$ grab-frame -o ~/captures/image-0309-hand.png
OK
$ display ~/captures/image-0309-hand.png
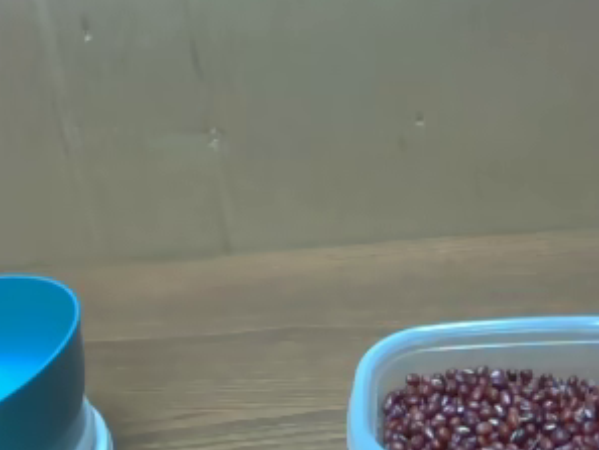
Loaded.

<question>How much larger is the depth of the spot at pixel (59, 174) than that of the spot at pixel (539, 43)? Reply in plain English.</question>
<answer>Around 0.100 m deeper.</answer>
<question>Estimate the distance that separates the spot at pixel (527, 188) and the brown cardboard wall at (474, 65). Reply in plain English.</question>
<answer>Just about 0.122 m.</answer>
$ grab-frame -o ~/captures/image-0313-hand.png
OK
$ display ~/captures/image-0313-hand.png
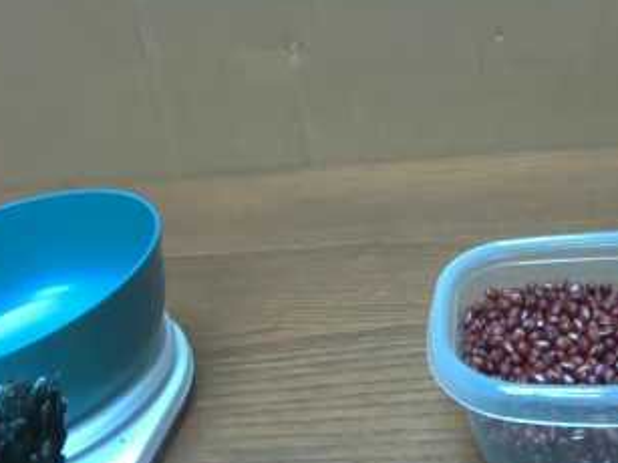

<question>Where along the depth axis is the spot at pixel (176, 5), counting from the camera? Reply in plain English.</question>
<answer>0.608 m or so.</answer>
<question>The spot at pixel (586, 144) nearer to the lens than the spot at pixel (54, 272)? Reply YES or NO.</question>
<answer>NO</answer>
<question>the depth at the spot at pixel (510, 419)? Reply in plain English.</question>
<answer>It's 0.252 m away.</answer>
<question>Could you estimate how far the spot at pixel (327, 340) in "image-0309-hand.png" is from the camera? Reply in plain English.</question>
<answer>Depth: 0.483 m.</answer>
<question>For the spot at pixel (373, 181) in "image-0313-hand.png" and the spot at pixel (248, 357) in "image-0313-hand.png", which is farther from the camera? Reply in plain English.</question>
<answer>The spot at pixel (373, 181) in "image-0313-hand.png" is further away.</answer>
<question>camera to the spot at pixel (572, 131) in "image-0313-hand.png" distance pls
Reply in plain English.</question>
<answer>It's roughly 0.580 m from the lens.</answer>
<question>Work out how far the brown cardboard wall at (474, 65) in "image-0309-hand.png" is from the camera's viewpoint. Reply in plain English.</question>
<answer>The camera is 0.566 m from the brown cardboard wall at (474, 65) in "image-0309-hand.png".</answer>
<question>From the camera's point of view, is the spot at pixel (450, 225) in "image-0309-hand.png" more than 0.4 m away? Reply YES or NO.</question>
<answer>YES</answer>
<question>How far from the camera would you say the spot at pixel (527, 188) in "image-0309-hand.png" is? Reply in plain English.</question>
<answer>0.597 m from the camera.</answer>
